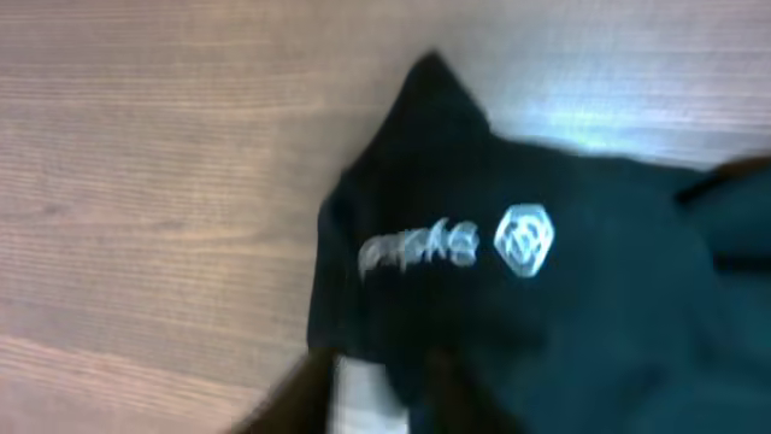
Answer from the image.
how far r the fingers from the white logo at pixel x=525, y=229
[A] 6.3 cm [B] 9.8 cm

[B] 9.8 cm

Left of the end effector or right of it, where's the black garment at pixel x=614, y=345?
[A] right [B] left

[A] right

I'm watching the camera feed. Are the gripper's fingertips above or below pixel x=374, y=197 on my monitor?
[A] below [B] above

[A] below

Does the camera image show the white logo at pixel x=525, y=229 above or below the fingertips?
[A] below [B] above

[B] above

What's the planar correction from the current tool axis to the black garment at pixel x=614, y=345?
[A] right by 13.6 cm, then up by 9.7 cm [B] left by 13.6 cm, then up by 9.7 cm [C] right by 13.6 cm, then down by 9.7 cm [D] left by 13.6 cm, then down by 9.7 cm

[C] right by 13.6 cm, then down by 9.7 cm

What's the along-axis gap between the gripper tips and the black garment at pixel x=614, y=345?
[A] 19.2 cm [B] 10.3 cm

[B] 10.3 cm

